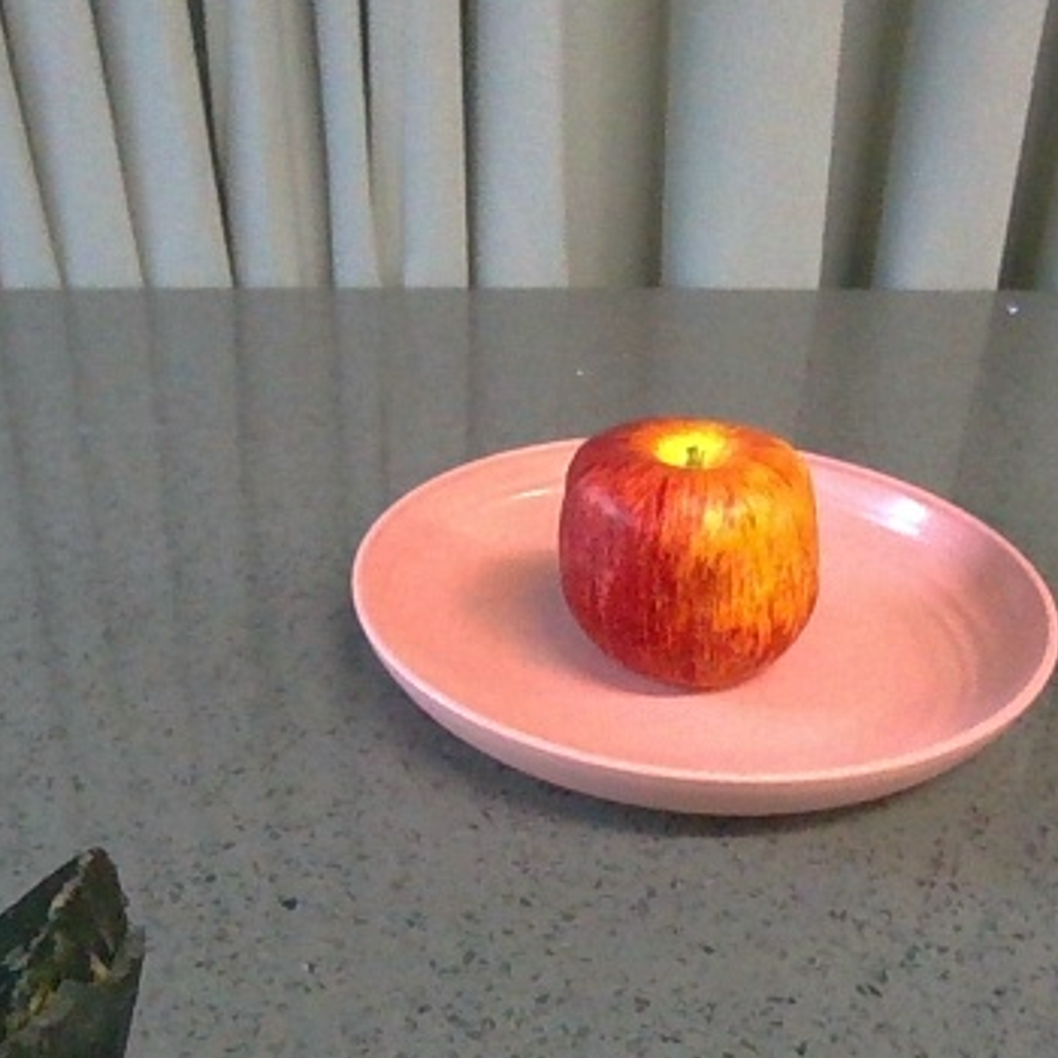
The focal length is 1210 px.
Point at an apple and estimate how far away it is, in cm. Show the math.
Position in the image: (684, 551)
Opposite edges: (689, 418), (689, 690)
Apparent size = 690 − 418 = 272 px
Real size ≈ 7.4 cm
Depth = focal length × real size / apparent size = 1210 × 7.4 / 272 = 32.9 cm
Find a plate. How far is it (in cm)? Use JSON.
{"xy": [926, 669], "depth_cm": 34.1}
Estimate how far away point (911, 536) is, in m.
0.39
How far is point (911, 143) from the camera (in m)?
0.70
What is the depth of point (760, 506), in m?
0.30
